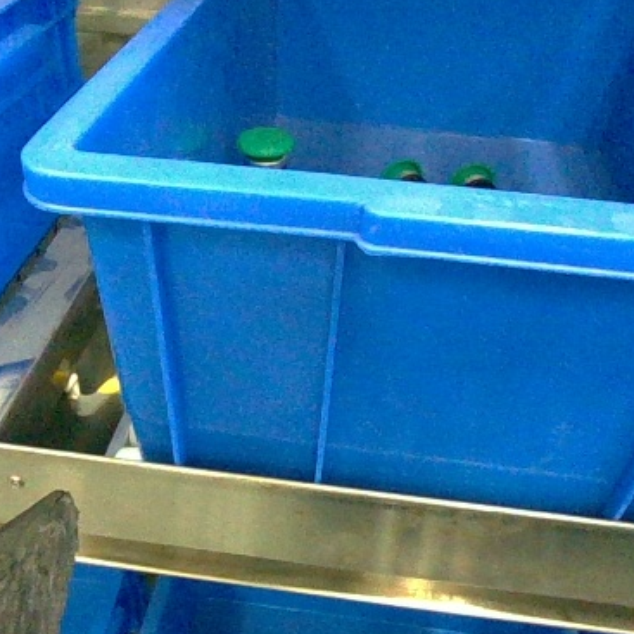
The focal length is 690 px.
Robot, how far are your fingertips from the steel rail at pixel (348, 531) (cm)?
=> That's about 20.3 centimeters.
